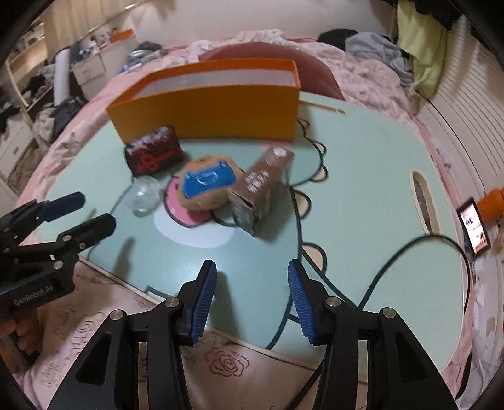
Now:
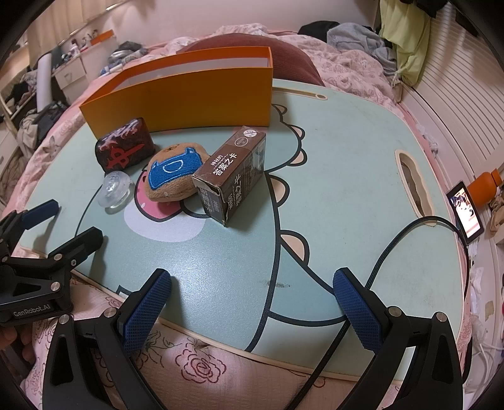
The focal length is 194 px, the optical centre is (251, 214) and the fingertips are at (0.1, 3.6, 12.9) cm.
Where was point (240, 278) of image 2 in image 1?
[264, 284]
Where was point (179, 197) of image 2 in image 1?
[211, 206]
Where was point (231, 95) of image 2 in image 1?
[259, 110]
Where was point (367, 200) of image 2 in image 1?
[381, 216]
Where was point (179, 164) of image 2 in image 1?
[213, 176]
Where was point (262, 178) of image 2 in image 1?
[287, 192]
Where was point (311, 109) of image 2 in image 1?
[332, 124]
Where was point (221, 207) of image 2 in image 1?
[252, 219]
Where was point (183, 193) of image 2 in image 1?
[216, 203]
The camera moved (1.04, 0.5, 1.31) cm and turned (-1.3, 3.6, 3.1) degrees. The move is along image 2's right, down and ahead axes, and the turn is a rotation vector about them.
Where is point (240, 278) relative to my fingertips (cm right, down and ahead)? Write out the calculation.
Match in image 1: (264, 284)
Lens distortion: too large to triangulate
Depth ≈ 11.3 cm
Right of the camera ≈ -0.7 cm
Down from the camera ≈ 3.9 cm
From the fingertips = (right, down, depth) − fingertips = (-0.7, 3.9, 11.3) − (0.1, 3.6, 12.9) = (-0.8, 0.3, -1.6) cm
Between the fingers? yes
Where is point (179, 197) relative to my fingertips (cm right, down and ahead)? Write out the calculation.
Match in image 1: (211, 206)
Lens distortion: too large to triangulate
Depth ≈ 12.7 cm
Right of the camera ≈ -5.0 cm
Down from the camera ≈ -1.2 cm
From the fingertips = (right, down, depth) − fingertips = (-5.0, -1.2, 12.7) − (0.1, 3.6, 12.9) = (-5.1, -4.8, -0.2) cm
Between the fingers? no
